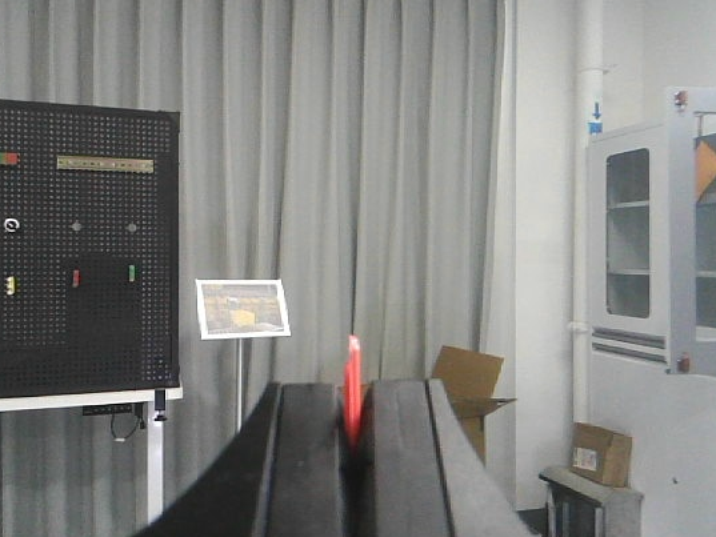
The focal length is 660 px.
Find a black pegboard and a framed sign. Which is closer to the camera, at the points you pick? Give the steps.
Black pegboard: pixel (62, 255), depth ≈ 175.6 cm
Framed sign: pixel (239, 308), depth ≈ 212.2 cm
Compare the depths: 175.6 < 212.2
Closer to the camera: black pegboard
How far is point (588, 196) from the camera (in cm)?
275.2
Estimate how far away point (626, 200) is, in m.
2.539
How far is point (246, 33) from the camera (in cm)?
257.9
